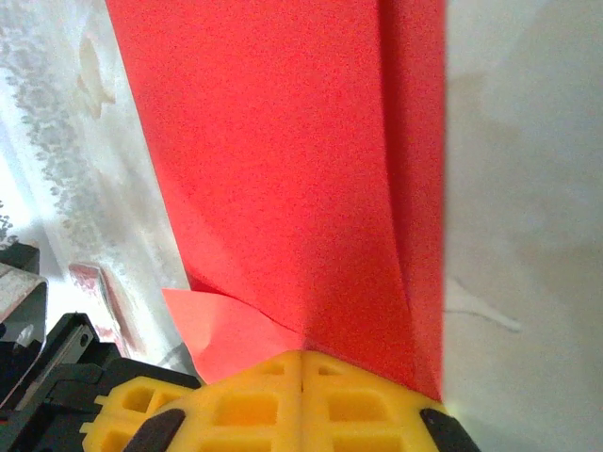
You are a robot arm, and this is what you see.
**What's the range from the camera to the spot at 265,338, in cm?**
It's roughly 10.6 centimetres from the lens.

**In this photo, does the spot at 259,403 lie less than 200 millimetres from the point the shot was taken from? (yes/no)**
yes

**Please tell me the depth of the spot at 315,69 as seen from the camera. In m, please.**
Around 0.061 metres.

